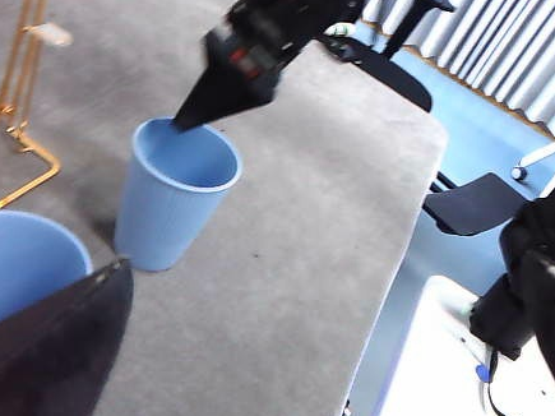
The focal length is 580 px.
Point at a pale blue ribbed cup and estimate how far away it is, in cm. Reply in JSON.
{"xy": [172, 215], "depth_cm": 42.9}
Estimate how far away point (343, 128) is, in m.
0.81
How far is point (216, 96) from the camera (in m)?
0.41
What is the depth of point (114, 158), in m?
0.56
